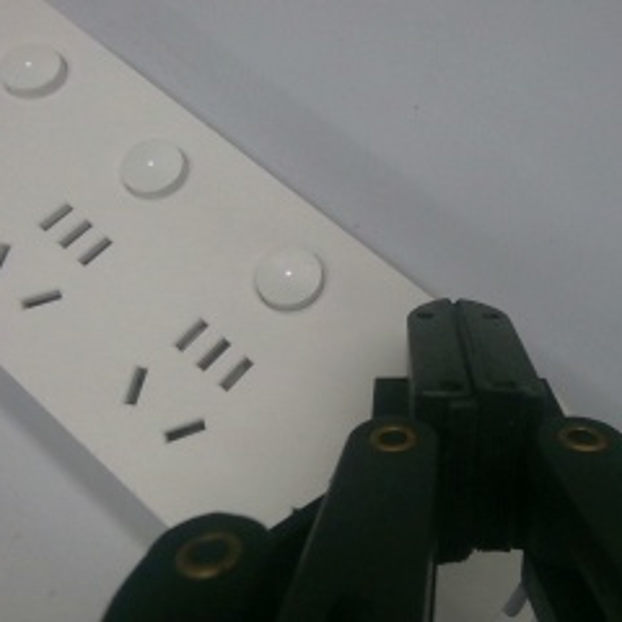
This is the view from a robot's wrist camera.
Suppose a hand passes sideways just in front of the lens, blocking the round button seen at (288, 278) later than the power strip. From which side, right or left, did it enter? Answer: Left
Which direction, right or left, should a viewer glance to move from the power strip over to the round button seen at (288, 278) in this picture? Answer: Right
